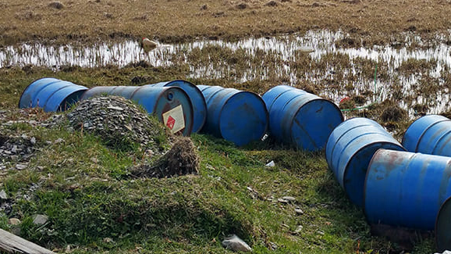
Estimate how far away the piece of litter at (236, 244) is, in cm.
653.9
